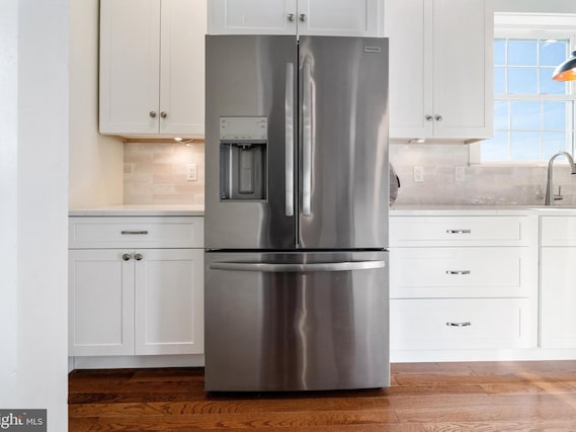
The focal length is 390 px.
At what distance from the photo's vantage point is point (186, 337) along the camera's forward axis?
216 cm

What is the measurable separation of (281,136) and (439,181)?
149 cm

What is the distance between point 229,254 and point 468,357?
155 centimetres

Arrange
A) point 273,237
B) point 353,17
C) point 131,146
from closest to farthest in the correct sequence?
1. point 273,237
2. point 353,17
3. point 131,146

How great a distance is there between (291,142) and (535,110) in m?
2.22

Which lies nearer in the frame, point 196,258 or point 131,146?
point 196,258

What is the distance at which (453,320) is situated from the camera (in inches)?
87.9

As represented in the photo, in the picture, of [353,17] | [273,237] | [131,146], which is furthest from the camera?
[131,146]

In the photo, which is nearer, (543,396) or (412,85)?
(543,396)

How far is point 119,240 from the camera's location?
2.12m

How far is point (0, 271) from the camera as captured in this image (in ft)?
1.35

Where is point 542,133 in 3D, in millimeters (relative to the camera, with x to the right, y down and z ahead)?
(1944, -635, 2956)

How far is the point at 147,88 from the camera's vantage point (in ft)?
7.96

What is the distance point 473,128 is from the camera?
2.48 m

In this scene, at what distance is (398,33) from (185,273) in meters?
1.94

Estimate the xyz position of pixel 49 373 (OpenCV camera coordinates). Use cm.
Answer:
(-31, 20, 52)

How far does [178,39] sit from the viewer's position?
7.96 feet

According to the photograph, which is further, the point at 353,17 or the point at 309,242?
the point at 353,17

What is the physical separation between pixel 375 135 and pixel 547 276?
1340mm

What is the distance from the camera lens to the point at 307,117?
187cm

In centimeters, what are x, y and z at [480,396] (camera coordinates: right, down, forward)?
(95, 89, 191)

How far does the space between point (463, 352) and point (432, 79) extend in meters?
1.68

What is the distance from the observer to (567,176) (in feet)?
9.24
